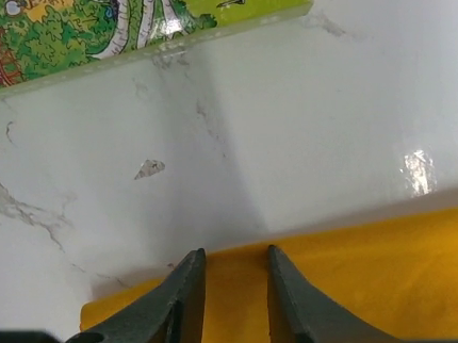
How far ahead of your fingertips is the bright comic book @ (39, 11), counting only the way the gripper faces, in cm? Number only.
2.9
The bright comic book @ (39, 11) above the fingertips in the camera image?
yes
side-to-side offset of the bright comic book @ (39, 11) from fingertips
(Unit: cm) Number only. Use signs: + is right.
-5.1
